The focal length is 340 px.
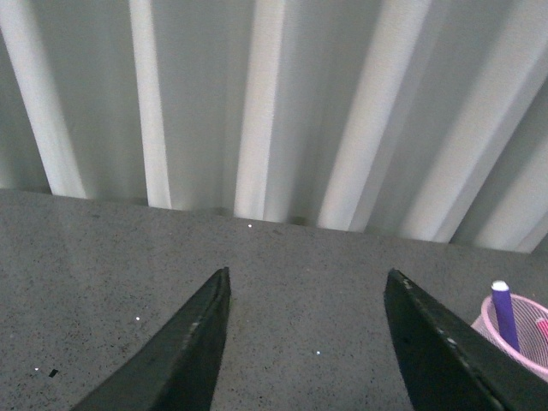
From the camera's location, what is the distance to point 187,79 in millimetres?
456

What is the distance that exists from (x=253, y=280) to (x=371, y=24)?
0.359 metres

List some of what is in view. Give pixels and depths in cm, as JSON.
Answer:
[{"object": "cup", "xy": [524, 343], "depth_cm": 37.1}]

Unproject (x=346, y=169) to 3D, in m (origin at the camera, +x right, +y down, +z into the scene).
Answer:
(0.110, -0.062, 0.518)

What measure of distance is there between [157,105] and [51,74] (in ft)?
0.464

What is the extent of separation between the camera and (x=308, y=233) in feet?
1.863

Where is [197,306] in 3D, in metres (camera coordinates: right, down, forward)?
(-0.018, 0.023, 0.080)

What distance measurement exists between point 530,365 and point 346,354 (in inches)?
6.72

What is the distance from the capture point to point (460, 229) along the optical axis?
2.074 feet

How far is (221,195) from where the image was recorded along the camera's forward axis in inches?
23.90

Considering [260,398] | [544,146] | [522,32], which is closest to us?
[260,398]

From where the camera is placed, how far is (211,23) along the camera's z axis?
1.410ft

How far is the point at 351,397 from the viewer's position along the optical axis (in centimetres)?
34.6

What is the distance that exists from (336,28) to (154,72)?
9.22 inches

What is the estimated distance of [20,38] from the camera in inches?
16.13

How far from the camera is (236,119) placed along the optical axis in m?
0.509

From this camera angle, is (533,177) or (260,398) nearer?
(260,398)

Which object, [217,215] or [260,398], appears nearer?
[260,398]
